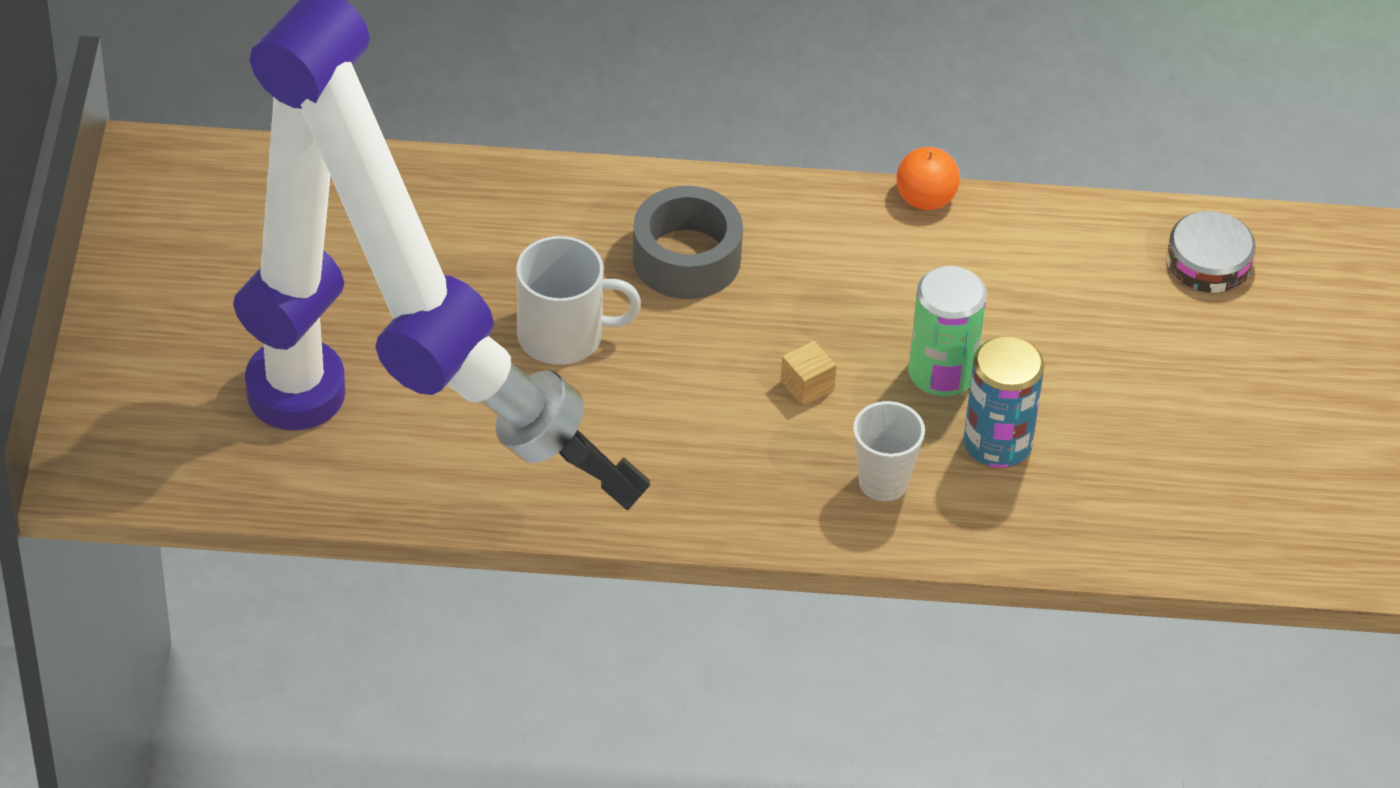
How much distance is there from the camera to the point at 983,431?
374.6cm

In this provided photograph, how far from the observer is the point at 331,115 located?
134.14 inches

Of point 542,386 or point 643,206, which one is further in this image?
point 643,206

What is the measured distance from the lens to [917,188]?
3956 mm

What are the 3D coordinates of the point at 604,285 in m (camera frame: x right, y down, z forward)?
(-0.091, -0.103, 3.811)

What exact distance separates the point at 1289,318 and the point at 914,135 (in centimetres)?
145.2

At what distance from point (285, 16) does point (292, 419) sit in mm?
497

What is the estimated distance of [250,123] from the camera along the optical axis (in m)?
5.290

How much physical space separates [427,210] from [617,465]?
0.476 meters

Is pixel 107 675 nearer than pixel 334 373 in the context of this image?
No

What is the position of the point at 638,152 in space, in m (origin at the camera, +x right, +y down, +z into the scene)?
(-0.081, -0.319, 5.277)

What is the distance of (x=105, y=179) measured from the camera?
3987 mm

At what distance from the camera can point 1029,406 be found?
3.720 metres

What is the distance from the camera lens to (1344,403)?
12.624 feet

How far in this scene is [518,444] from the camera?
11.530ft

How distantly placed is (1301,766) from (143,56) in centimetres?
183.5

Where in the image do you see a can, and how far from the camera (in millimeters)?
[1210, 251], 3923 millimeters

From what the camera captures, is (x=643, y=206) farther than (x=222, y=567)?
No
